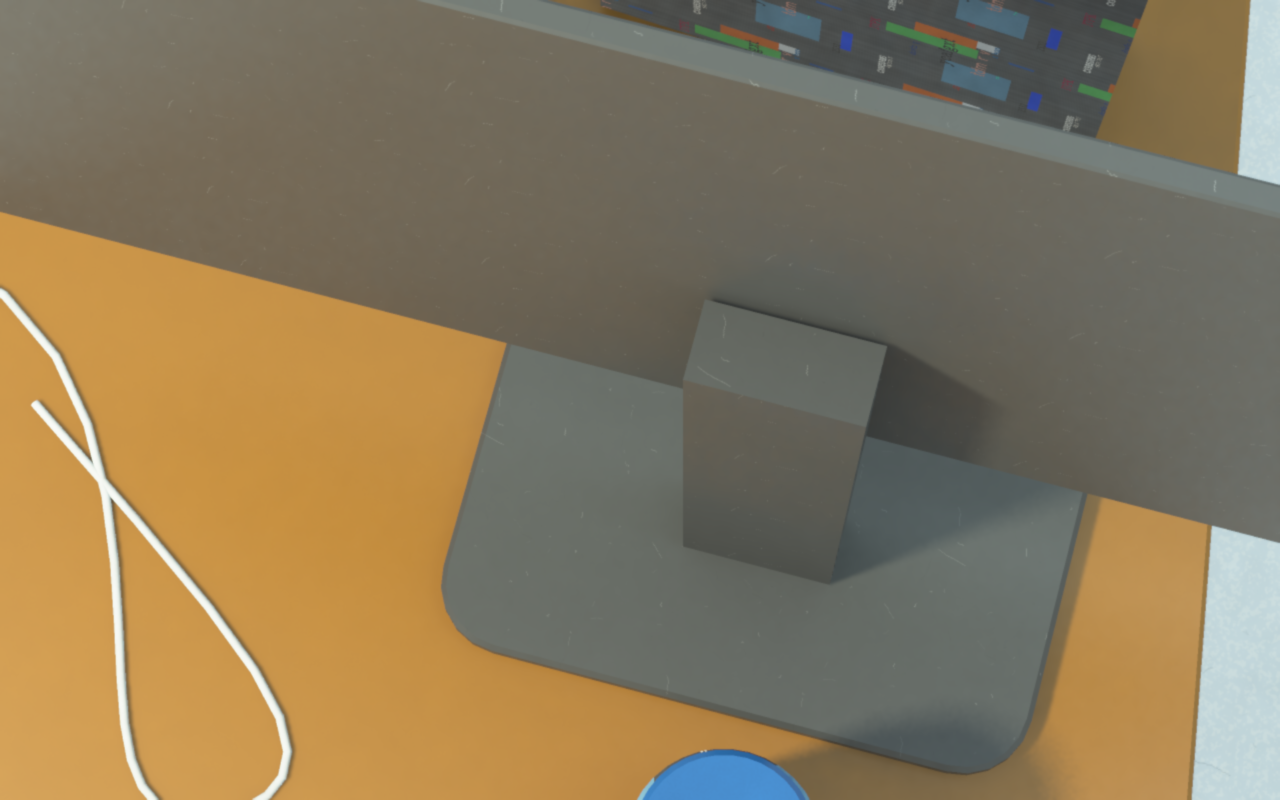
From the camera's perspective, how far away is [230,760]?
4.342 feet

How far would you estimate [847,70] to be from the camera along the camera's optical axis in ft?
4.458

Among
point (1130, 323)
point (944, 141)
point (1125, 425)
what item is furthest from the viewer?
point (1125, 425)

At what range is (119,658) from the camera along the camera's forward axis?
1329mm

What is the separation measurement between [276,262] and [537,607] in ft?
0.670

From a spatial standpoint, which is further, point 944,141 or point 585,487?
point 585,487

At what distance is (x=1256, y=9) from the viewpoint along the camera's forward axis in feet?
7.647

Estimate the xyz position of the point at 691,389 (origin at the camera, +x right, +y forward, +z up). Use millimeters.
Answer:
(15, 1075, 3)

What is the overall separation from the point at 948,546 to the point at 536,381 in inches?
6.39

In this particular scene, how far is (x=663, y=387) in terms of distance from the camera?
134.2 cm

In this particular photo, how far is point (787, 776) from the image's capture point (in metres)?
1.209

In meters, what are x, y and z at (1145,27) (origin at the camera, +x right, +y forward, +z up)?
(0.191, 1.380, 0.141)

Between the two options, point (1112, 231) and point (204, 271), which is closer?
point (1112, 231)

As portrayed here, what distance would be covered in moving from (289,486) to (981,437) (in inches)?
12.01

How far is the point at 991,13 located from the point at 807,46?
4.55 inches

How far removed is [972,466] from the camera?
1.334 meters

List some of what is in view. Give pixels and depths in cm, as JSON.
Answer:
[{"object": "monitor", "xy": [784, 293], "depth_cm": 104.6}]

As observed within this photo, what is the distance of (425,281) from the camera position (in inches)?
45.27
